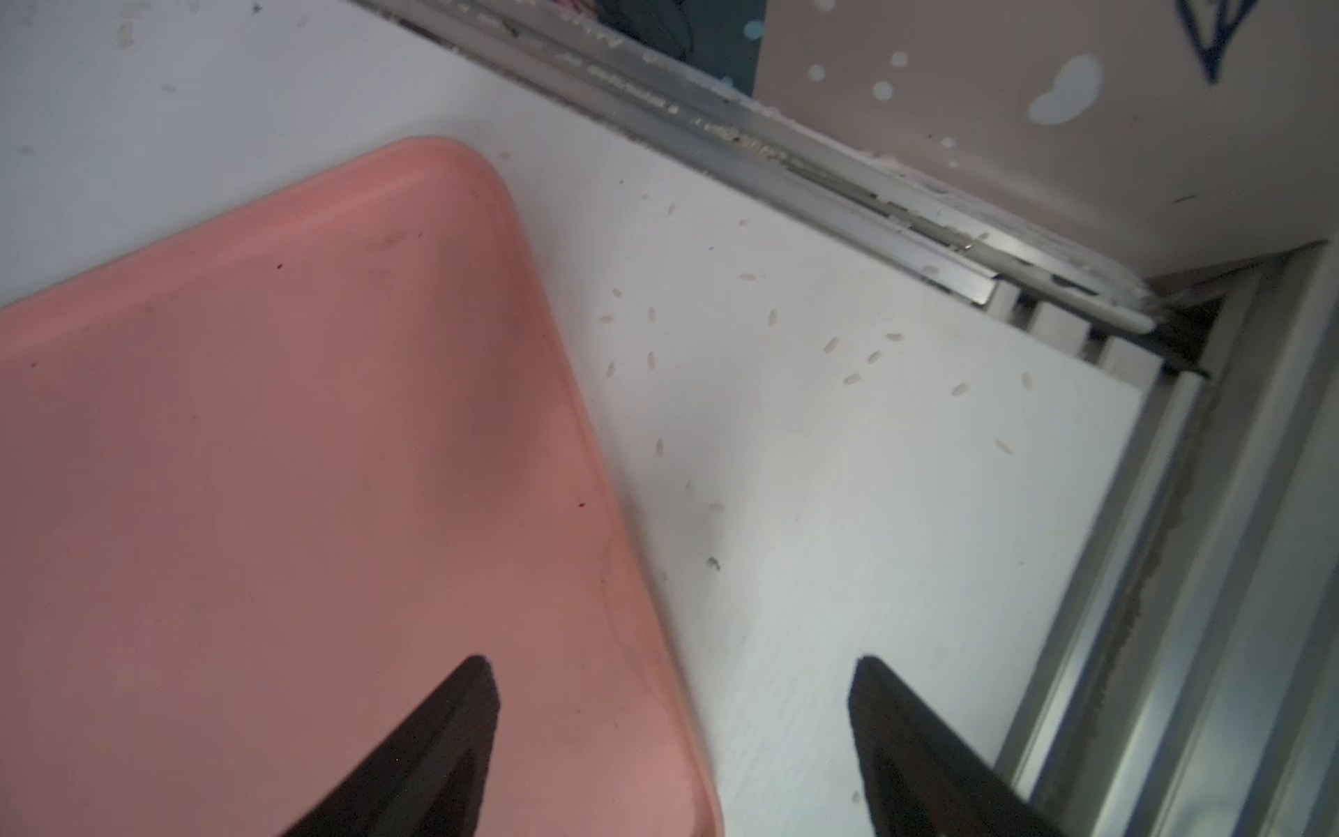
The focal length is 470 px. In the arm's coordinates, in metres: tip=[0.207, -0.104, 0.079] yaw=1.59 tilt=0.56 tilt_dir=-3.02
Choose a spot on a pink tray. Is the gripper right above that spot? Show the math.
Pink tray: pixel (309, 503)
Spot straight below the gripper: (684, 587)
Gap right in the picture ≈ -0.143 m
Gap up in the picture ≈ 0.026 m
Picture right, in the arm's axes = (cos(yaw), sin(yaw)) = (cos(1.59), sin(1.59)) = (-0.019, 1.000)
Picture up, in the arm's axes = (-sin(yaw), cos(yaw)) = (-1.000, -0.019)
Move = gap right · picture right + gap up · picture up = -0.143 · (-0.019, 1.000) + 0.026 · (-1.000, -0.019) = (-0.023, -0.143) m
New position = tip + move = (0.207, -0.104) + (-0.023, -0.143) = (0.184, -0.247) m
Length of the move = √((-0.023)² + (-0.143)²) = 0.145 m
Lined up (within 0.02 m)? 0.145 ≥ 0.02, so no
